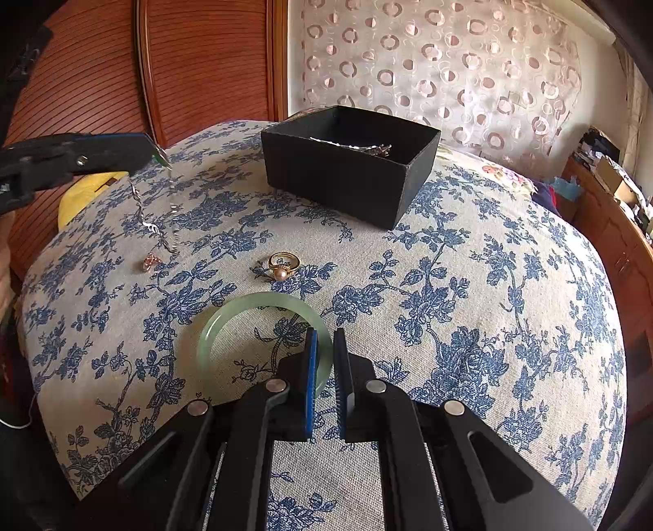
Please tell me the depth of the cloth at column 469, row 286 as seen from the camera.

About 15.5 centimetres.

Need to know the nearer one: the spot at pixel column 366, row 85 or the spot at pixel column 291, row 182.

The spot at pixel column 291, row 182.

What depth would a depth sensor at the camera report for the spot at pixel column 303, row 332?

About 13.4 centimetres.

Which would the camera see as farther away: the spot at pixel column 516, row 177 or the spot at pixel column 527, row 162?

The spot at pixel column 527, row 162.

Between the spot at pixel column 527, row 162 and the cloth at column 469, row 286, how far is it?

About 209.8 centimetres.

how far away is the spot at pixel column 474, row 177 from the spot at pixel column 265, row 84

About 125.0 centimetres.

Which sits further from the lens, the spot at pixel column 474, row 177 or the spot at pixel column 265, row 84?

The spot at pixel column 265, row 84.

